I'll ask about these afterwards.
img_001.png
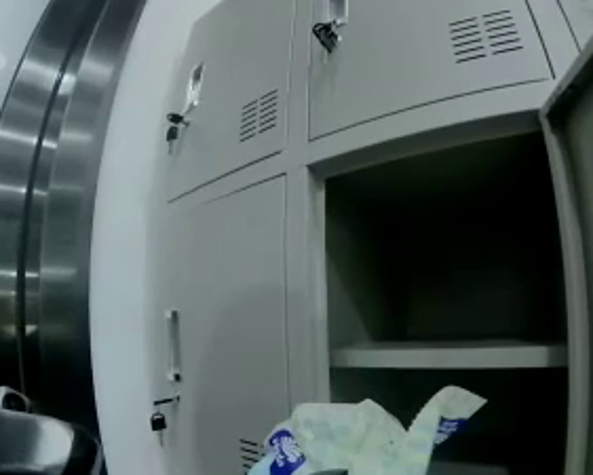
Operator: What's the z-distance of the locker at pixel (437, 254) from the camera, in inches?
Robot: 23.9
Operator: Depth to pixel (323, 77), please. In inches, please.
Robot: 15.4
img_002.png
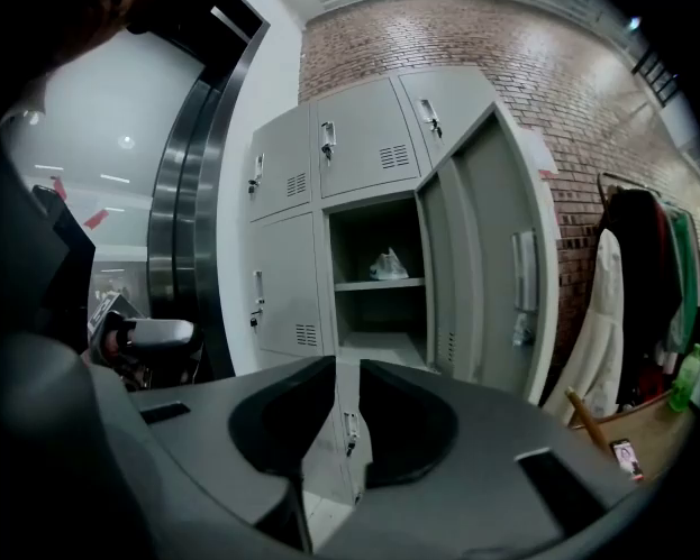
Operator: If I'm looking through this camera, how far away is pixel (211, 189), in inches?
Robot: 16.7
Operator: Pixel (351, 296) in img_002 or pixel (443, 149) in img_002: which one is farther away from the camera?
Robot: pixel (351, 296) in img_002
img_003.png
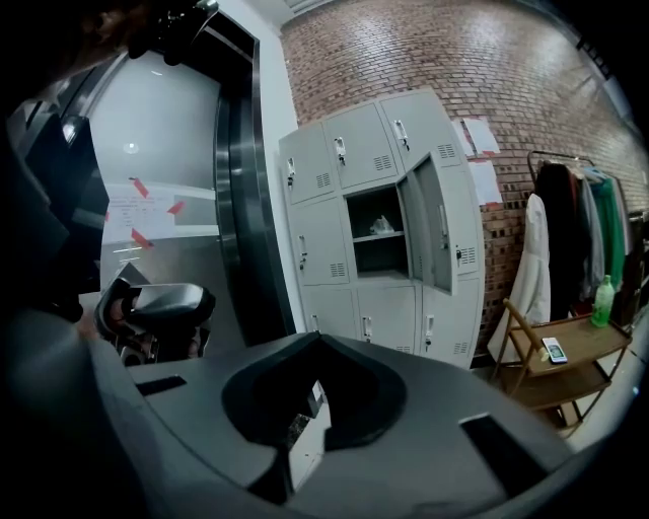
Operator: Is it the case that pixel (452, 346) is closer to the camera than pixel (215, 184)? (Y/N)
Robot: Y
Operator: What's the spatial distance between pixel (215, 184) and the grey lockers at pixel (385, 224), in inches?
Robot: 36.2
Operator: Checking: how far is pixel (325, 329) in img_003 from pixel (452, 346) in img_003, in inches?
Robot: 26.8
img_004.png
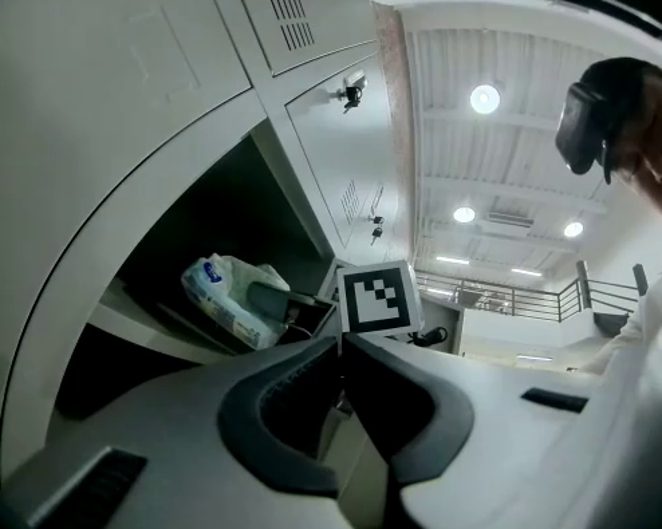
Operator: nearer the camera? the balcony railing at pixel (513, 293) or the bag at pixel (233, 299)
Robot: bag
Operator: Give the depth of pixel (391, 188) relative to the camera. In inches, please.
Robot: 25.2
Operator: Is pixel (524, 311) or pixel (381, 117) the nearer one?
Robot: pixel (381, 117)
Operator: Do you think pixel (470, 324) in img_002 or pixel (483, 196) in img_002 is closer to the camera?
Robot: pixel (483, 196) in img_002
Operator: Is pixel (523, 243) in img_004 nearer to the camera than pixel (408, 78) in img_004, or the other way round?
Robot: pixel (408, 78) in img_004
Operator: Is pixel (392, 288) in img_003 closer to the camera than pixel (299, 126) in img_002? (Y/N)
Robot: N
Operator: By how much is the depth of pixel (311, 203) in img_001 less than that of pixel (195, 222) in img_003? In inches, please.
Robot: 8.7
